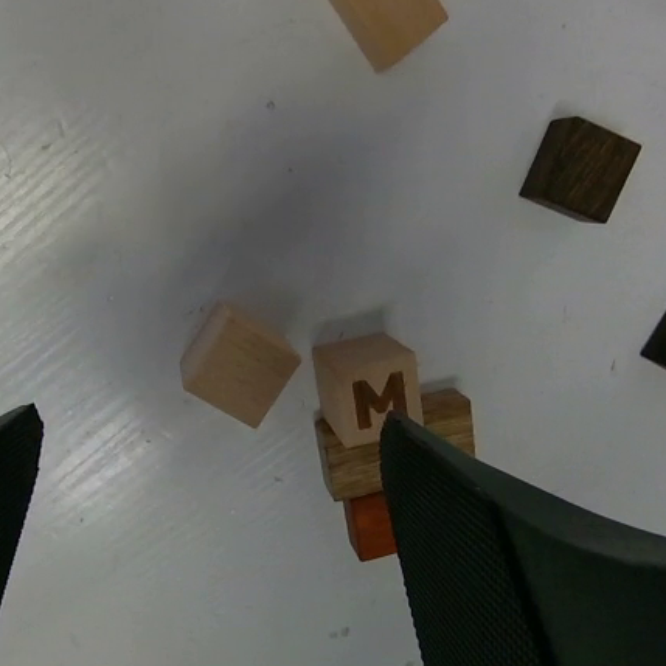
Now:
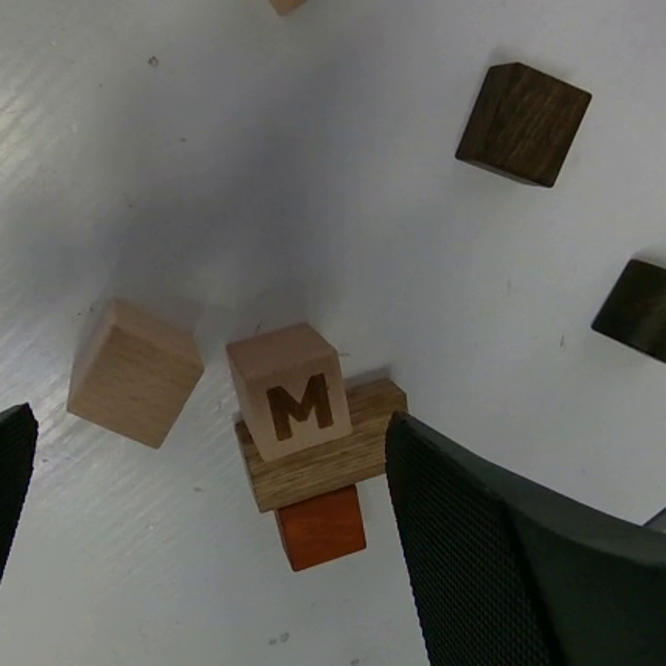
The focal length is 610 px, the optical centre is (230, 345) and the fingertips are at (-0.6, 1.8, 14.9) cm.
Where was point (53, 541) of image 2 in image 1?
[148, 515]
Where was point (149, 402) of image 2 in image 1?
[253, 386]
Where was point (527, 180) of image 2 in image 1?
[583, 217]
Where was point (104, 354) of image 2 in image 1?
[220, 340]
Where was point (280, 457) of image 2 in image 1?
[360, 445]
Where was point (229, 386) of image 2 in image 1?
[313, 384]
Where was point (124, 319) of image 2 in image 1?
[236, 313]
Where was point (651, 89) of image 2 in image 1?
out of view
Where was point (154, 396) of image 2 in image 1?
[257, 381]
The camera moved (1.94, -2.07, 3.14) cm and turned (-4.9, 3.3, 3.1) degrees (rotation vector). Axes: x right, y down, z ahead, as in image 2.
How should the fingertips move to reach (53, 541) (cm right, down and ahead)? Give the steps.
Same point in image 1: (148, 515)
Lens distortion: small
Corrected for the turn = (148, 515) rotated by (4.9, -3.3, -3.1) degrees = (122, 466)
Disparity in y = 466 - 541 = -75 px
Pixels from centre = 466 - 345 = 121 px
Depth = (focal length * move down - pixels from centre * move ahead) / disparity = (610 * (-2.07) - 121 * 3.14) / (-75) = (-1262.7 - 379.94) / (-75) = -1642.64 / (-75) = 21.9 cm
Right of the camera = (x - centre x) * depth / focal length = (53 - 230) * 21.9 / 610 = -6.4 cm
Down from the camera = (y - centre y) * depth / focal length = (541 - 345) * 21.9 / 610 = 7.0 cm
From the fingertips = (right, down, depth) - fingertips = (-6.4, 7.0, 21.9) - (-0.6, 1.8, 14.9) = (-5.8, 5.2, 7.0) cm
If I closed now, would that point be between the fingertips? no
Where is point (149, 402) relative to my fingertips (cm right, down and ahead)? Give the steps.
Same point in image 1: (253, 386)
Lens distortion: small
Corrected for the turn = (253, 386) rotated by (4.9, -3.3, -3.1) degrees = (219, 333)
Disparity in x = 219 - 149 = 70 px
Pixels from centre = 219 - 230 = -11 px
Depth = (focal length * move right - pixels from centre * move ahead) / disparity = (610 * 1.94 - (-11) * 3.14) / 70 = (1183.4 - (-34.54)) / 70 = 1217.94 / 70 = 17.4 cm
Right of the camera = (x - centre x) * depth / focal length = (149 - 230) * 17.4 / 610 = -2.3 cm
Down from the camera = (y - centre y) * depth / focal length = (402 - 345) * 17.4 / 610 = 1.6 cm
From the fingertips = (right, down, depth) - fingertips = (-2.3, 1.6, 17.4) - (-0.6, 1.8, 14.9) = (-1.7, -0.2, 2.5) cm
If I closed now, would that point be between the fingertips? no
